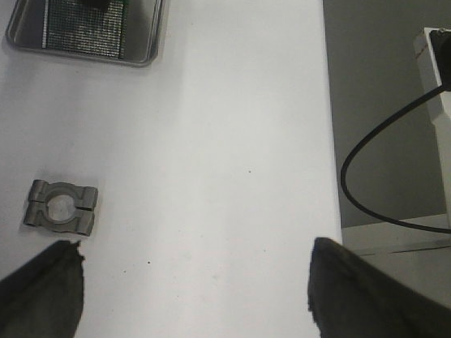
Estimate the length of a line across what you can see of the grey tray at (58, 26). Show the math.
True span: about 14.6 cm
Edge pixels: (6, 32), (159, 32)
Span in the image = 159 - 6 = 153 px
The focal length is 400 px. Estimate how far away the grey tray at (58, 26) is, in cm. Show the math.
Depth = focal length * true span / span in the image = 400 * 14.6 / 153 = 38.2 cm
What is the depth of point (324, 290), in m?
0.105
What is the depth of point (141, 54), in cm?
39.8
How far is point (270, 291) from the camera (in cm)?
32.4
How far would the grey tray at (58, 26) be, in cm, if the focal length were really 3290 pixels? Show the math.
Depth = focal length * true span / span in the image = 3290 * 14.6 / 153 = 313.9 cm
